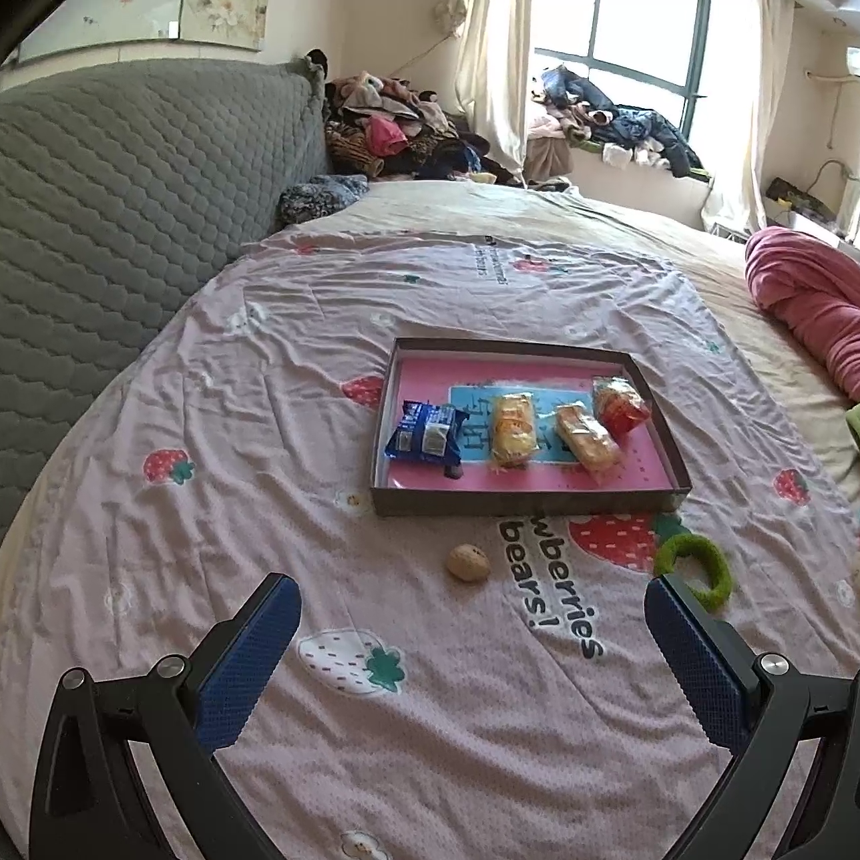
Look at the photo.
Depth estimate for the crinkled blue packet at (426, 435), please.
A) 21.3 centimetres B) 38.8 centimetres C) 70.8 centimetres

B

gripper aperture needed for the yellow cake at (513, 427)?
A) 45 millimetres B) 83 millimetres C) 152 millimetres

A

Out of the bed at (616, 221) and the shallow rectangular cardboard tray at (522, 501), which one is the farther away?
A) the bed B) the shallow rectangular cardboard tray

A

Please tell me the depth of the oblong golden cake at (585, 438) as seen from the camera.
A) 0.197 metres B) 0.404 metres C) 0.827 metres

B

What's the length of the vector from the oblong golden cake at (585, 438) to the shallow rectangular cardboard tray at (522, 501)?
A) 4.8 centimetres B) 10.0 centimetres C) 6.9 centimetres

B

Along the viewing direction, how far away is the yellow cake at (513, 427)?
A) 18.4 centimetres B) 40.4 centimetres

B

